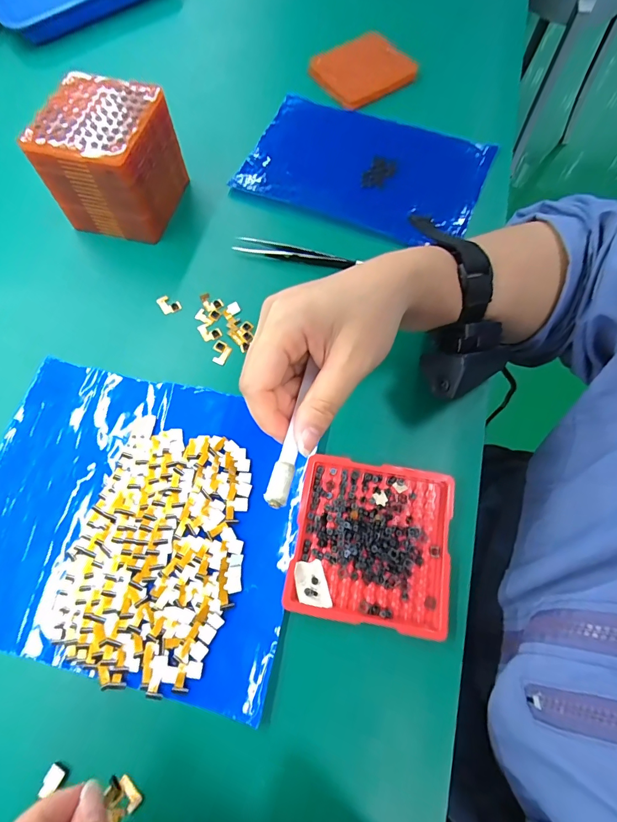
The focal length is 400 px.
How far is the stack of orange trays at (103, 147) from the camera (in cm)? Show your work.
Endpoints: (105, 76), (105, 235)
Actual span: about 13.7 cm
Span in pixels = 235 - 76 = 159 px
Depth = focal length * actual span / span in pixels = 400 * 13.7 / 159 = 34.5 cm
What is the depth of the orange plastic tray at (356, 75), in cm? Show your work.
Endpoints: (326, 92), (405, 54)
Actual span: about 9.6 cm
Span in pixels = sqrt((405 - 326)^2 + (92 - 54)^2) = 88 px
Depth = focal length * actual span / span in pixels = 400 * 9.6 / 88 = 43.6 cm
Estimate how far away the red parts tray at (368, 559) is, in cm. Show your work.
Endpoints: (297, 531), (450, 559)
Actual span: about 10.2 cm
Span in pixels = sqrt((450 - 297)^2 + (559 - 531)^2) = 156 px
Depth = focal length * actual span / span in pixels = 400 * 10.2 / 156 = 26.2 cm
